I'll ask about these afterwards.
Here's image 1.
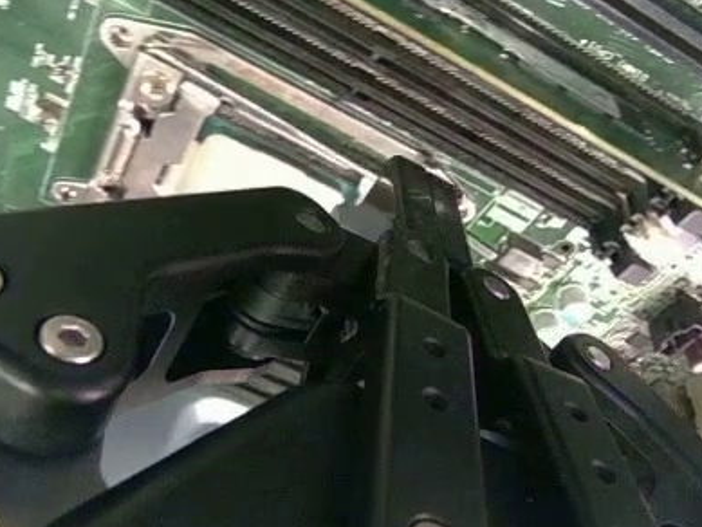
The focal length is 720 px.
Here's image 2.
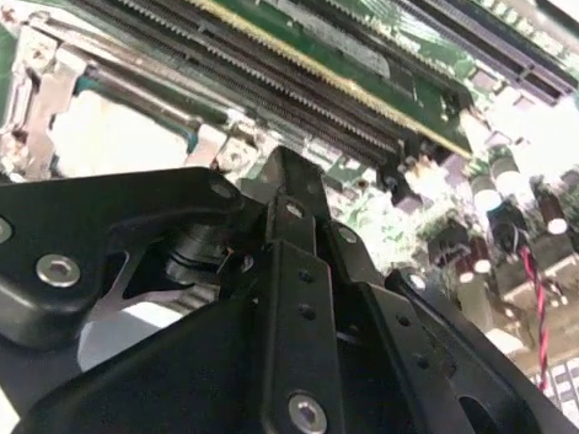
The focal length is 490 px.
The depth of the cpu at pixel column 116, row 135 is 16.1 centimeters.
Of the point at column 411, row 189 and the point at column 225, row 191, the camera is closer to the point at column 225, row 191.
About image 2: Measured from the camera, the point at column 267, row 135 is 16.3 centimeters away.
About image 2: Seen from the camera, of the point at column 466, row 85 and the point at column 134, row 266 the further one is the point at column 466, row 85.
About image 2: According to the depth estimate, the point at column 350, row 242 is 13.1 centimeters from the camera.
